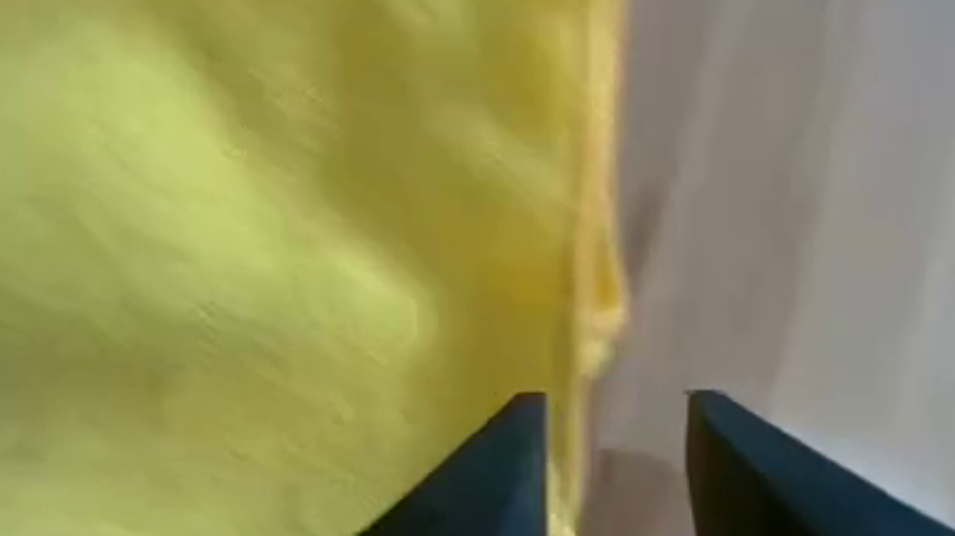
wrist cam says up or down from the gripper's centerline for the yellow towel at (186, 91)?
Up
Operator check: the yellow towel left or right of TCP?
Left
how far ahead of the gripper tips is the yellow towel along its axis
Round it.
2 centimeters
